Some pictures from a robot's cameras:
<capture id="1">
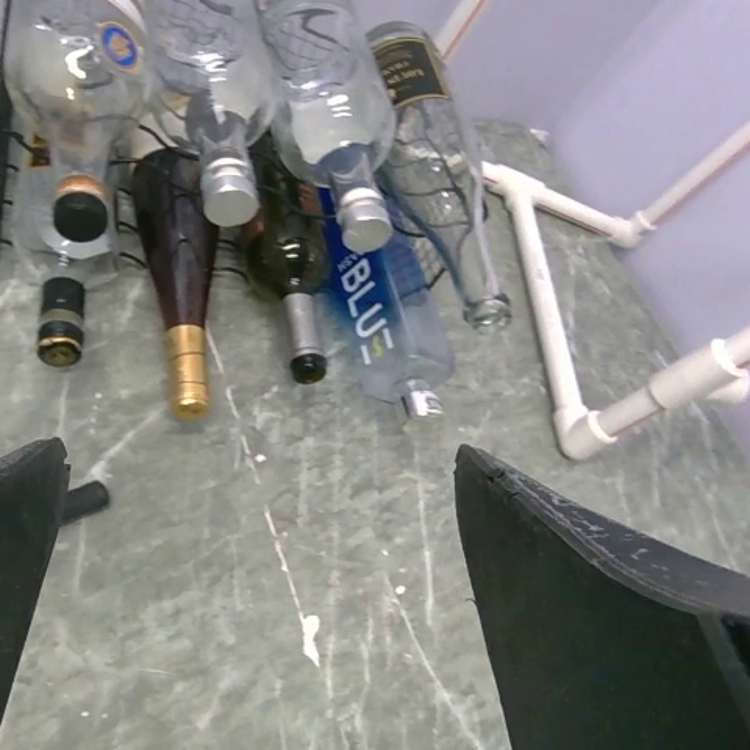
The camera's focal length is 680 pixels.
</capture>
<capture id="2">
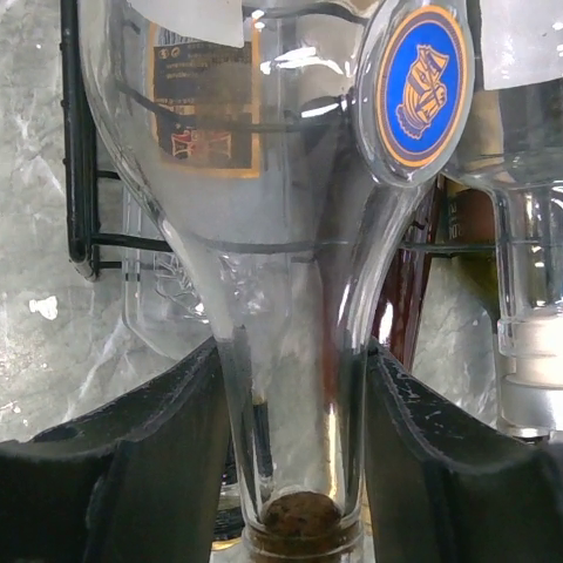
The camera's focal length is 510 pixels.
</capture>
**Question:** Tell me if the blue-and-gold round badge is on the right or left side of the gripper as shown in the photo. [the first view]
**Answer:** Left.

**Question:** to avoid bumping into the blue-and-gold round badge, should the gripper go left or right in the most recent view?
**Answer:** Left.

